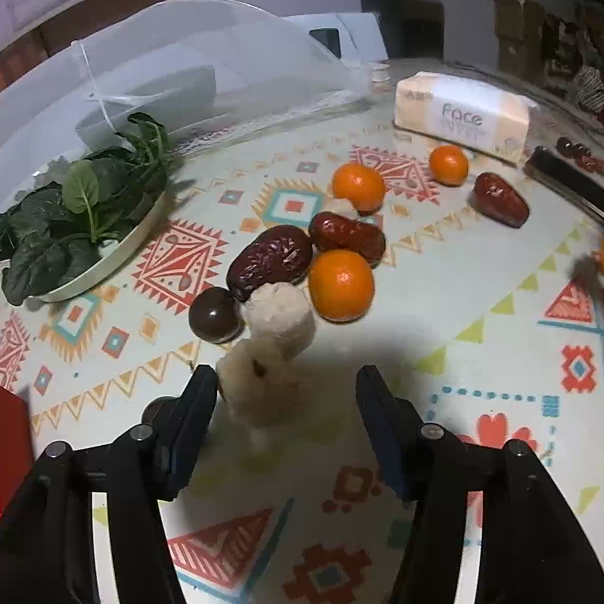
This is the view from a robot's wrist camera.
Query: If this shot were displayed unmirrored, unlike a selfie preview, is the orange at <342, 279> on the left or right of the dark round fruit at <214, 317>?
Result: right
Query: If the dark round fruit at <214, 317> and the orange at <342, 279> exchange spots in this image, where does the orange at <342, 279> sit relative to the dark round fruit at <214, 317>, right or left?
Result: left
